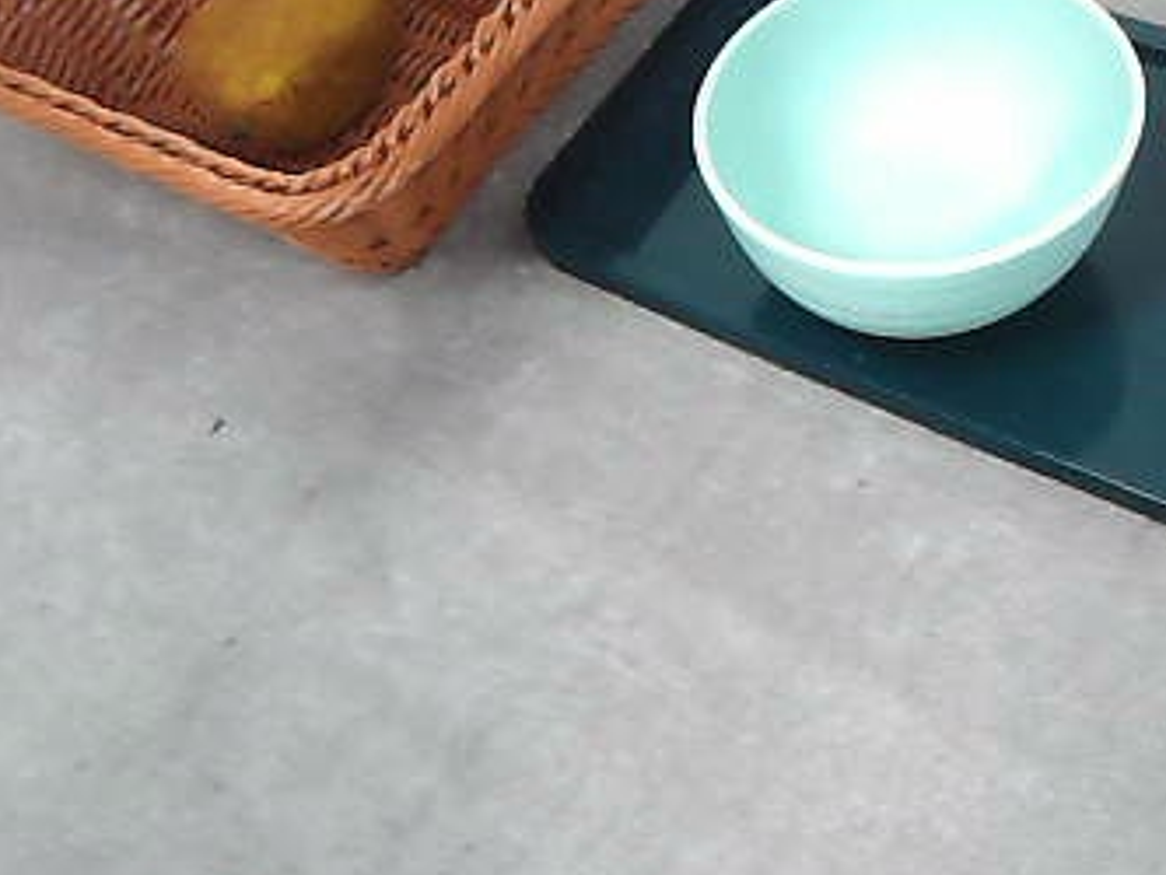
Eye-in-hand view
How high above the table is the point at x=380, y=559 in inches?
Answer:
0.0 inches
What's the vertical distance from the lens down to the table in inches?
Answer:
14.3 inches
